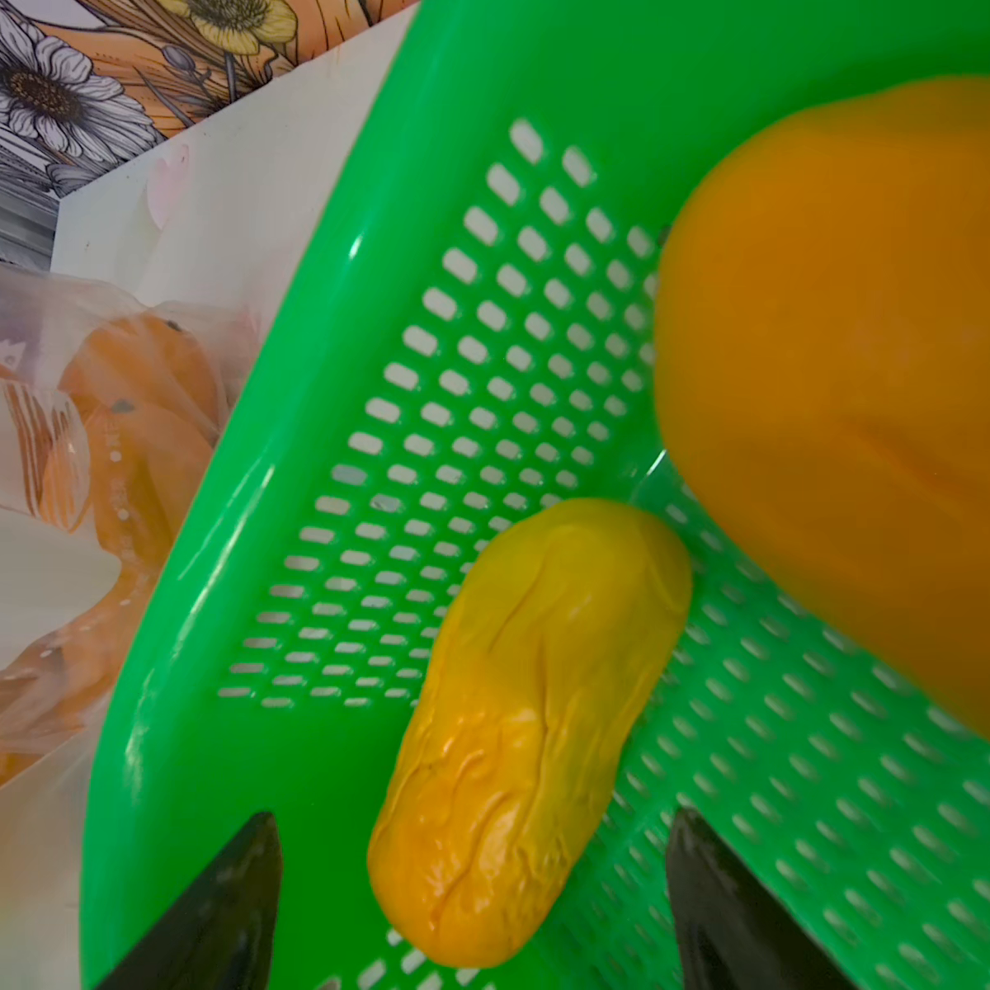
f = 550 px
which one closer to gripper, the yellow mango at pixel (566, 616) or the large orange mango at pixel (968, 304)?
The yellow mango.
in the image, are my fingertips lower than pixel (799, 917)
No.
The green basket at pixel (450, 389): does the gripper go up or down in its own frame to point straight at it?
Up.
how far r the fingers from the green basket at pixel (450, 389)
Around 80 mm.
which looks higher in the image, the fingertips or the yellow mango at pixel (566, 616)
The yellow mango at pixel (566, 616).
